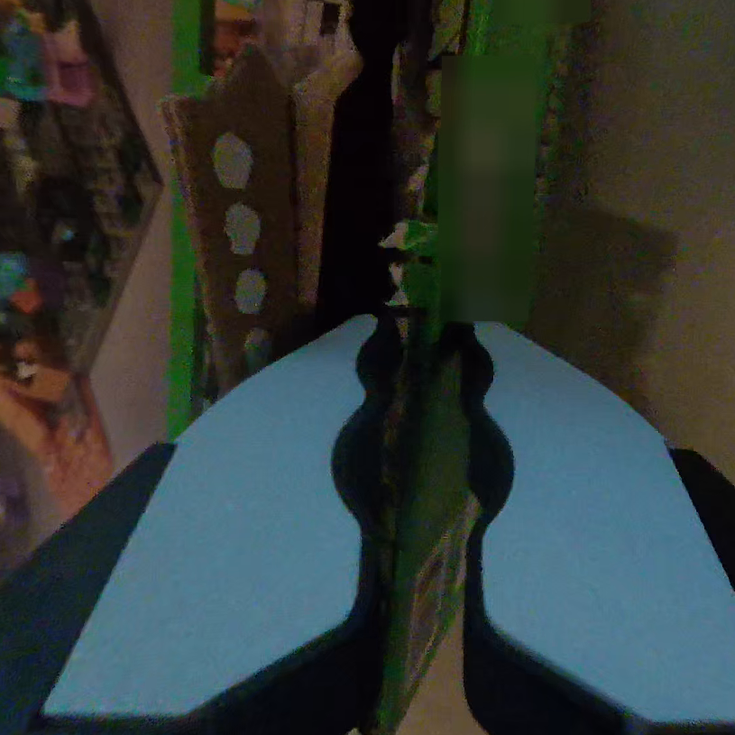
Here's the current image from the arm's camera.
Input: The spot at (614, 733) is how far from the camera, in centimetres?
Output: 6.1 centimetres.
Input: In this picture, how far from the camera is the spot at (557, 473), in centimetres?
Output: Roughly 8.9 centimetres.
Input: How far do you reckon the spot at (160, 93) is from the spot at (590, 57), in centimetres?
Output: roughly 11.2 centimetres
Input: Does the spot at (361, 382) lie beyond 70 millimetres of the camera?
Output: yes
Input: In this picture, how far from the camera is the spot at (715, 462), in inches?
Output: Close to 7.7 inches.
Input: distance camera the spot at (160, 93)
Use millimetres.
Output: 136 millimetres.
